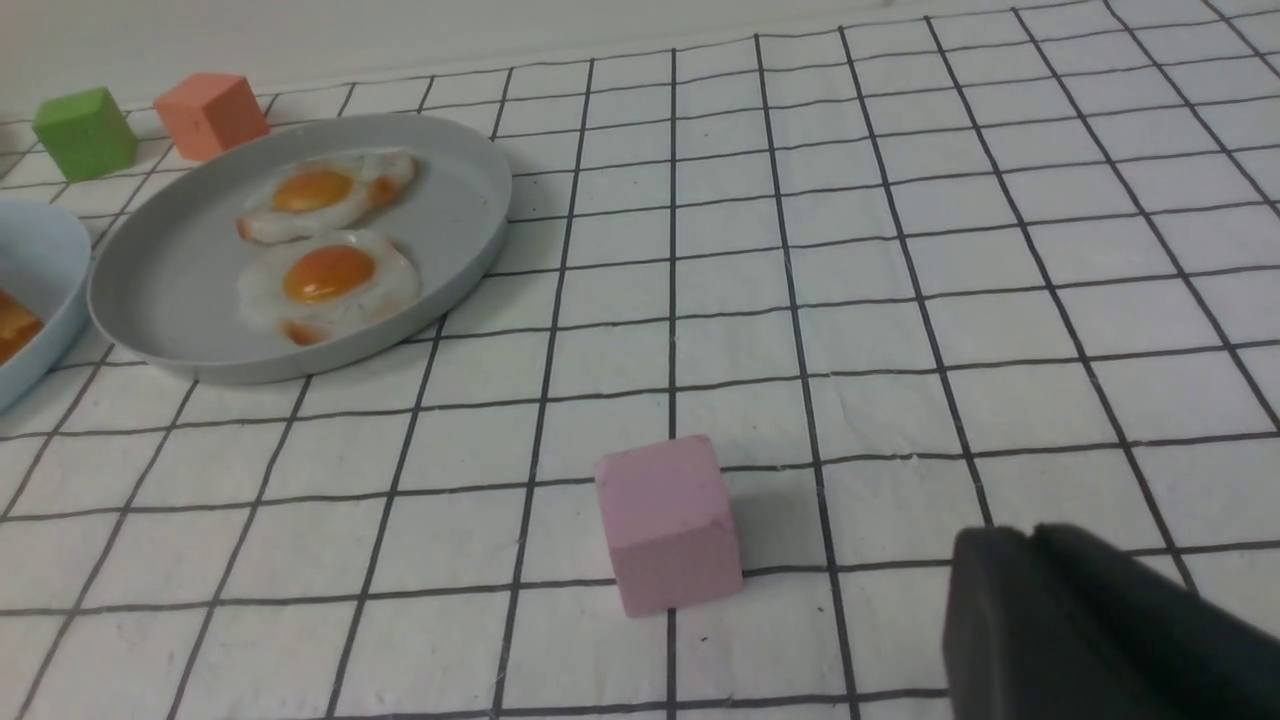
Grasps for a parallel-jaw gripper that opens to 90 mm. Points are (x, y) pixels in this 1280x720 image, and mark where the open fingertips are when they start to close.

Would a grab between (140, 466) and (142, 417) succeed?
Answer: No

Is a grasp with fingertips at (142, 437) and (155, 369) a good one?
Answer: No

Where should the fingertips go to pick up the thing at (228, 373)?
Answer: [[252, 417], [290, 346]]

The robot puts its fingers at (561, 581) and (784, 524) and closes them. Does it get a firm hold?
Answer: Yes

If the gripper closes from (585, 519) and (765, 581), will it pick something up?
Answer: Yes

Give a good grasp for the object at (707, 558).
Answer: [[576, 566], [766, 525]]

